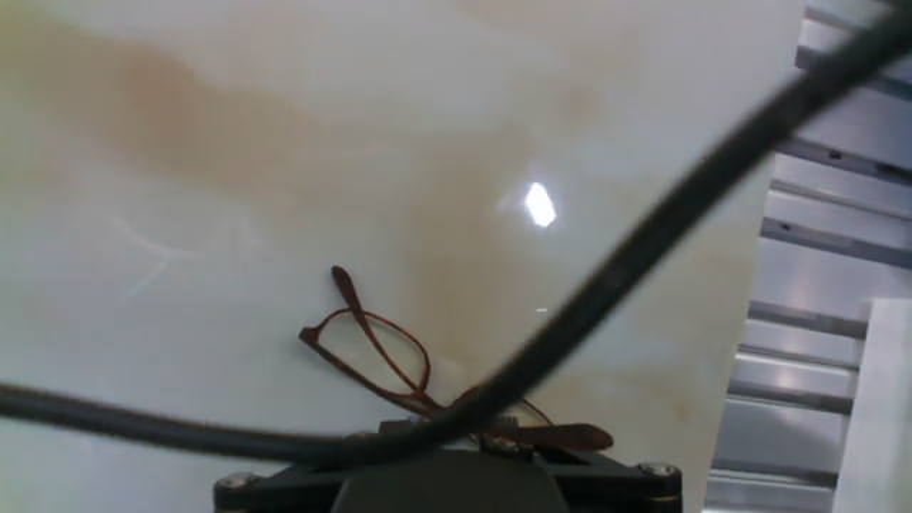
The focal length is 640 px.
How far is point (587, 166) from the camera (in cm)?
27.8
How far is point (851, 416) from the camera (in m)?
0.331
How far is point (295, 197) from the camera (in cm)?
25.1
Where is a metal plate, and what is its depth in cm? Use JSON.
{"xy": [812, 280], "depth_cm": 31.4}
